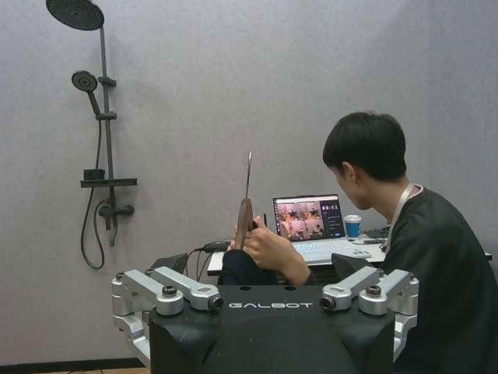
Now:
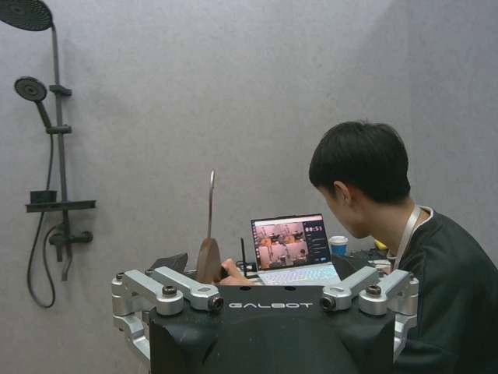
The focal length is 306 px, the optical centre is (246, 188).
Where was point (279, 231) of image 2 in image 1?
[298, 208]
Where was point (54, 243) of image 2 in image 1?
[102, 214]
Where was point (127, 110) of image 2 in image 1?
[164, 98]
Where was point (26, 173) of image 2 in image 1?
[79, 154]
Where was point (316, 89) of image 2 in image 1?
[336, 78]
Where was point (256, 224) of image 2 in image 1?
[277, 201]
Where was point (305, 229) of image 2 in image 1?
[322, 207]
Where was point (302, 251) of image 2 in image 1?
[318, 226]
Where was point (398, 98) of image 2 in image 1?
[415, 86]
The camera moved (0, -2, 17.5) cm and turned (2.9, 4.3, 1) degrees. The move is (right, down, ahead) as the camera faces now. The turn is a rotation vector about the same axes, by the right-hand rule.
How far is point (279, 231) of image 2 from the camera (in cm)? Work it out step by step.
Match in image 1: (298, 208)
Lens distortion: small
With the camera's turn undone = (298, 208) rotated by (-2.9, -4.3, -1) degrees = (275, 223)
Parallax in y = 223 - 231 = -8 px, too small to triangulate
Depth ~ 139.4 cm
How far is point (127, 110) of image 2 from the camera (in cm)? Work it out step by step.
Match in image 1: (164, 98)
Lens distortion: small
With the camera's turn undone = (164, 98) rotated by (-2.9, -4.3, -1) degrees = (139, 114)
Parallax in x = 139 - 127 = 12 px
Pixels from centre = 139 - 246 = -107 px
Depth = (focal length * move right - pixels from centre * move ahead) / parallax = (306 * 0 - (-107) * 17.5) / 12 = (0 - (-1872.5)) / 12 = 1872.5 / 12 = 156.0 cm
